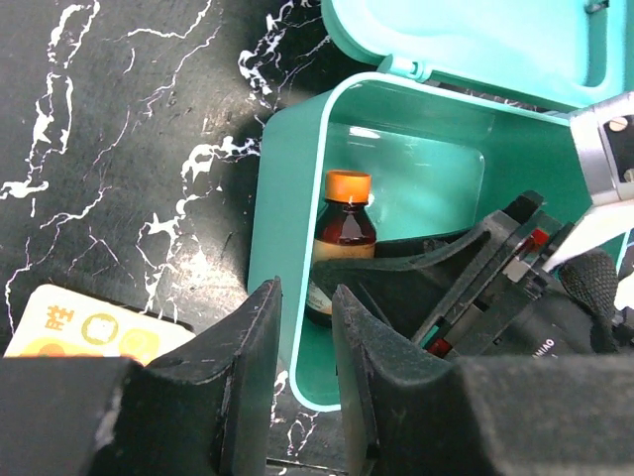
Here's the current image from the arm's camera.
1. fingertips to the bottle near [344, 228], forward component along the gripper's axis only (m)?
0.075 m
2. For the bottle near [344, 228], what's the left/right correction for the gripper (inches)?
Right by 0.9 in
